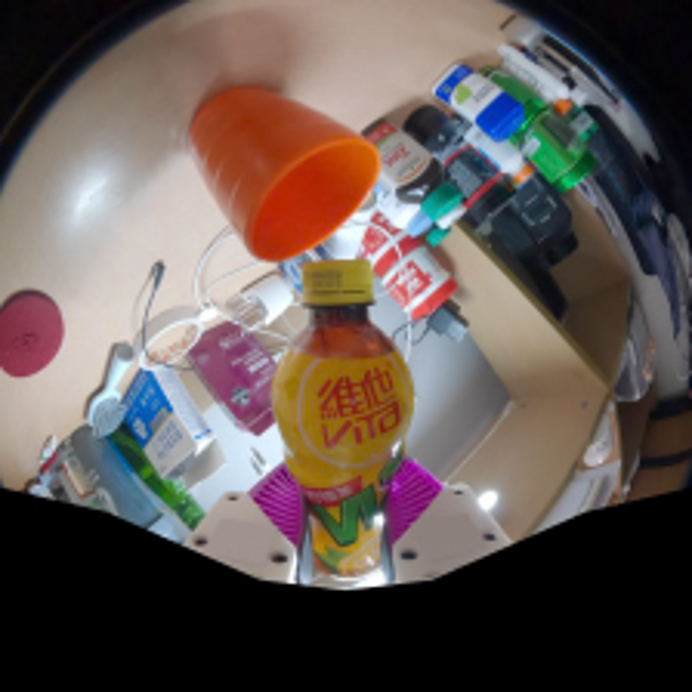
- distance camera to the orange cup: 86 mm
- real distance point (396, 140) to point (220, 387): 353 mm
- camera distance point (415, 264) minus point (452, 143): 141 mm
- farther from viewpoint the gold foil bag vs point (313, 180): can't see any gold foil bag
